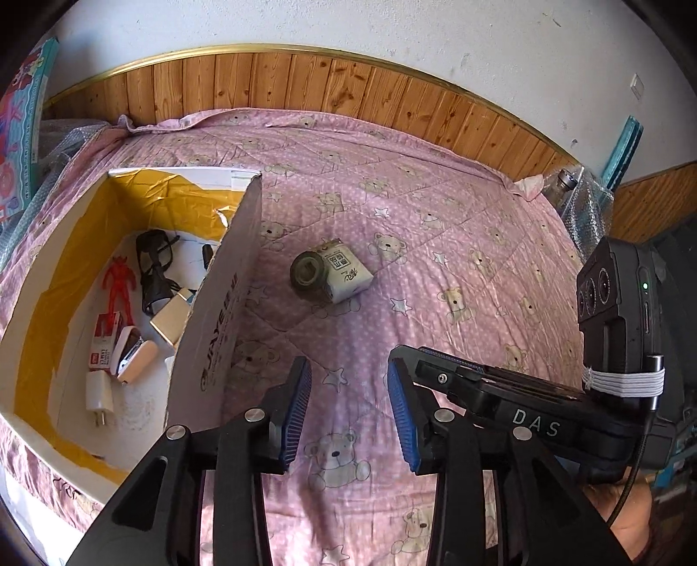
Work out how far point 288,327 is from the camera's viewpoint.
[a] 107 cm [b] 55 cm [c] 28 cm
[c] 28 cm
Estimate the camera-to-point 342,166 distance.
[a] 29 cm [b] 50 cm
[b] 50 cm
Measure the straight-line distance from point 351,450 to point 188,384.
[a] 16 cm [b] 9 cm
[a] 16 cm
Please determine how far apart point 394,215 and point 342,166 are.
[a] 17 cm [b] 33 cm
[a] 17 cm
